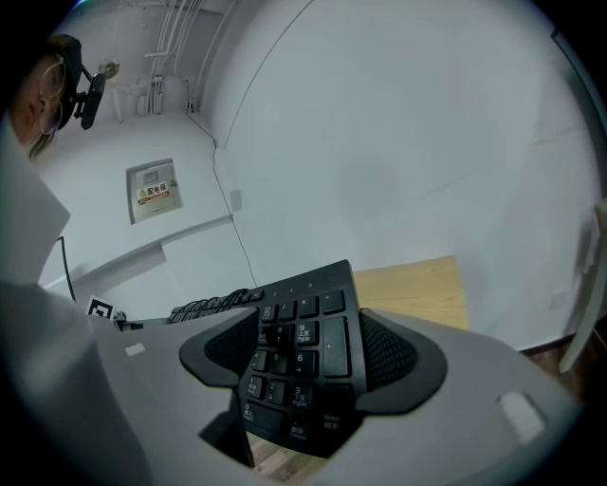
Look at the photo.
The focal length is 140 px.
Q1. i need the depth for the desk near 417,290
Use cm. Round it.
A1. 24 cm.

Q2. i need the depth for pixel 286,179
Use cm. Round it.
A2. 43 cm.

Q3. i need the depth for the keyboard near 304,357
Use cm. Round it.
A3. 7 cm.

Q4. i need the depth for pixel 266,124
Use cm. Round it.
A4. 38 cm.

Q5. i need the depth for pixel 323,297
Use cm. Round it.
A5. 10 cm.

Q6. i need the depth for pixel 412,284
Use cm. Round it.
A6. 27 cm.

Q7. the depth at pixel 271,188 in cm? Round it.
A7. 50 cm.

